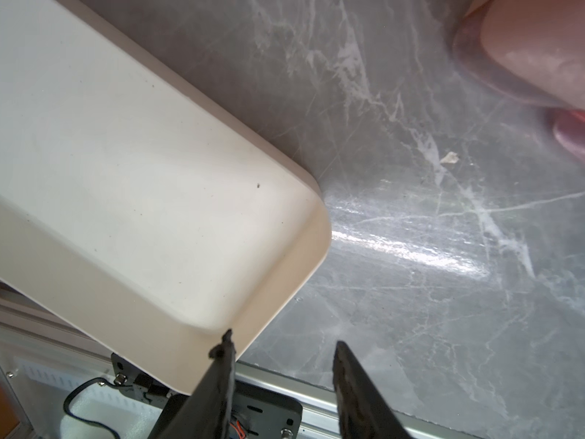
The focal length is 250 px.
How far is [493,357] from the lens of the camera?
17.5 cm

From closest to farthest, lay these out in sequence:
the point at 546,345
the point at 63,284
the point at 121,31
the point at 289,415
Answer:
1. the point at 121,31
2. the point at 546,345
3. the point at 63,284
4. the point at 289,415

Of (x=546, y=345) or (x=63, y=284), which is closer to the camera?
(x=546, y=345)

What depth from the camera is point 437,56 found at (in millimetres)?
112

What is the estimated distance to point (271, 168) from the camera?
141 millimetres

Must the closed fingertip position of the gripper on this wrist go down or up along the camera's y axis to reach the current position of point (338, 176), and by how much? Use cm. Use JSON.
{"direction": "up", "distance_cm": 7.2}

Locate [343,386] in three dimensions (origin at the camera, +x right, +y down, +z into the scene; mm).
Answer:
(17, 53, 85)

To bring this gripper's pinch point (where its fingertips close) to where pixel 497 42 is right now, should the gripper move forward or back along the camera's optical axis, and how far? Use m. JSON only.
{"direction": "back", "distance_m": 0.018}

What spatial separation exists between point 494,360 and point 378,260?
0.358 feet

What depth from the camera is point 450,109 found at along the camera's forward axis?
0.120 m

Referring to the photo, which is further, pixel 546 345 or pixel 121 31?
pixel 546 345

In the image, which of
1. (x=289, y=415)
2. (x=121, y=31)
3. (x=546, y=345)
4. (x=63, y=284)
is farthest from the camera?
(x=289, y=415)

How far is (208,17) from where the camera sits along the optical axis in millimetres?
119

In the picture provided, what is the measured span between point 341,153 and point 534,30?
81 millimetres

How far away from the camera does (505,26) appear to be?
0.237 feet

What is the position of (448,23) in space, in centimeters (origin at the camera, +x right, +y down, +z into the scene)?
(6.7, -7.9, 10.7)

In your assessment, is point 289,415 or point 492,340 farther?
point 289,415

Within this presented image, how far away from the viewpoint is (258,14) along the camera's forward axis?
115mm

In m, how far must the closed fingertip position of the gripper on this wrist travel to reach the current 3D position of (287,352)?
0.128

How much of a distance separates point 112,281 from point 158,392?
117 mm

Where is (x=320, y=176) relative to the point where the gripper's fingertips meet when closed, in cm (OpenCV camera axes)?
(1.8, -7.2, 4.7)

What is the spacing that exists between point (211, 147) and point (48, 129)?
118 millimetres

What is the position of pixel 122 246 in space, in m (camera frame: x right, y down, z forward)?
(-0.137, 0.020, 0.195)

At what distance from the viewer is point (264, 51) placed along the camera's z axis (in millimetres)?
121

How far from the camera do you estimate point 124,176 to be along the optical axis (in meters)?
0.164

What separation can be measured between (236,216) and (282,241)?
0.034m

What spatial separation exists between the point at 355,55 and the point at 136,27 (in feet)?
0.378
